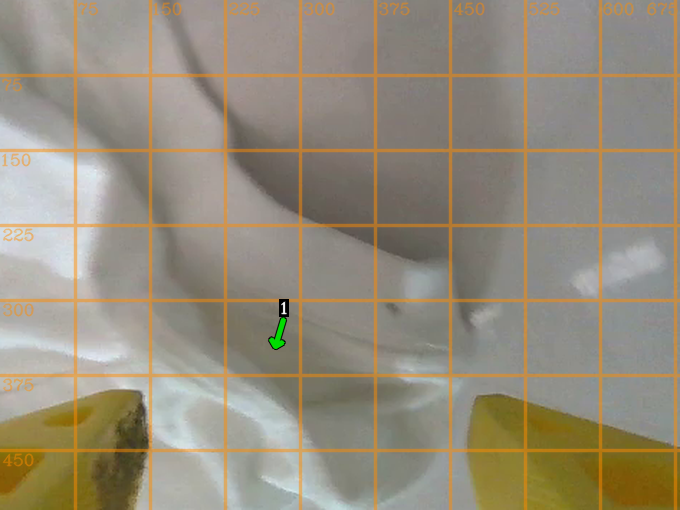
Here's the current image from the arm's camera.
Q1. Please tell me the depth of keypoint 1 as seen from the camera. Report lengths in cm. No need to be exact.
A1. approximately 15 cm

